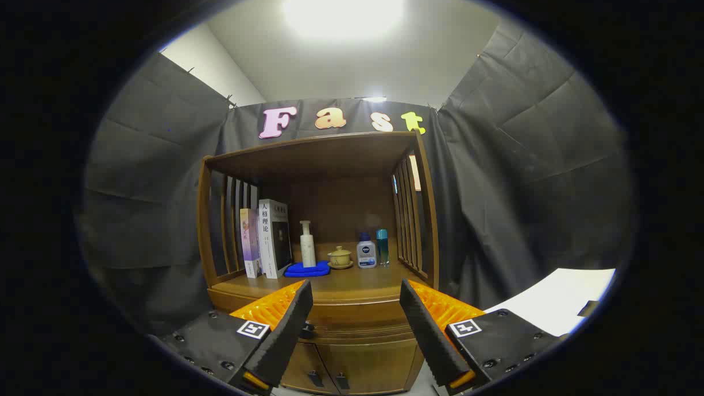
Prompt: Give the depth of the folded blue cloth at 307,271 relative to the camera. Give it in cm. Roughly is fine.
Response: 50 centimeters.

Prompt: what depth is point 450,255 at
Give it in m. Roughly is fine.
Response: 1.11 meters.

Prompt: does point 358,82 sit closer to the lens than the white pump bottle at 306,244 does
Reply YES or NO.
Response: NO.

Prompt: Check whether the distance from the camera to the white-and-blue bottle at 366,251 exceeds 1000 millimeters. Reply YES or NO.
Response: NO.

